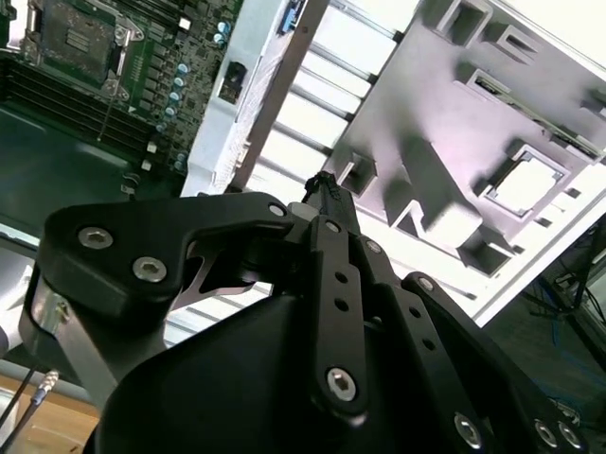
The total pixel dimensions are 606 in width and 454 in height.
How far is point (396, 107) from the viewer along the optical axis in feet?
1.125

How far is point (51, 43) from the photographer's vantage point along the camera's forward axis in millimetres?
319

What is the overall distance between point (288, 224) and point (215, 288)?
0.094ft

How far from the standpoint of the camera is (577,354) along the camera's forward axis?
1.642 metres

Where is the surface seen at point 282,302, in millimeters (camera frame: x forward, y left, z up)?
(88, 4, -18)

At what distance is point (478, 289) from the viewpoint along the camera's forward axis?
0.450m

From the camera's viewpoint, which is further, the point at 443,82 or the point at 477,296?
the point at 477,296

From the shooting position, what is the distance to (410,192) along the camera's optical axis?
359 millimetres

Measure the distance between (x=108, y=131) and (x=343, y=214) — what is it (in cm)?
30.7

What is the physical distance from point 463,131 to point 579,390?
6.659ft

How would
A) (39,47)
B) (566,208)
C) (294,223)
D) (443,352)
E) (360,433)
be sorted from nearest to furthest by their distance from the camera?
(360,433) → (443,352) → (294,223) → (39,47) → (566,208)

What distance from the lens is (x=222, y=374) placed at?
0.212 ft

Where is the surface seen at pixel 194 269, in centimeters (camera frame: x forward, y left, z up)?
(10.0, 2.8, -1.2)

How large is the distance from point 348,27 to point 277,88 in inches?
3.08

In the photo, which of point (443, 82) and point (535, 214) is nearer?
point (443, 82)

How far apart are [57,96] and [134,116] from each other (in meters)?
0.072

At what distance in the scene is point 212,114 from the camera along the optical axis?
192 mm

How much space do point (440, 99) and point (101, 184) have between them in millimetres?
315

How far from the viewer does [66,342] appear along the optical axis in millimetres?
76

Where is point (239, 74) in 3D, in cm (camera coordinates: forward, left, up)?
(18.2, 3.1, 7.3)

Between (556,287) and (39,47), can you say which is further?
(556,287)

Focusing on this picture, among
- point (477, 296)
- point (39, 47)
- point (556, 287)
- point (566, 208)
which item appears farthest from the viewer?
point (556, 287)

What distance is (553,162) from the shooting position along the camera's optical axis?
1.129 feet
